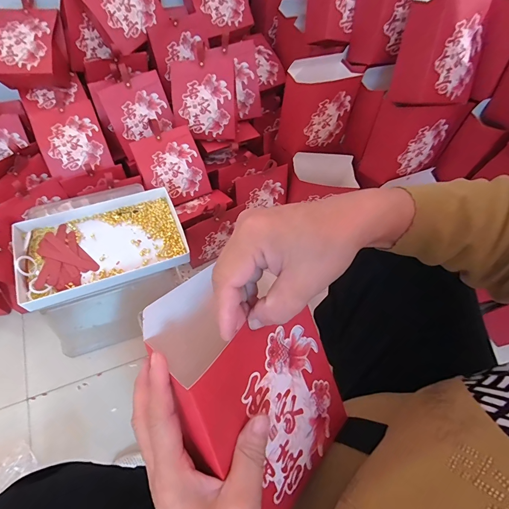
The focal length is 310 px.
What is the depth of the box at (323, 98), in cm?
76.4
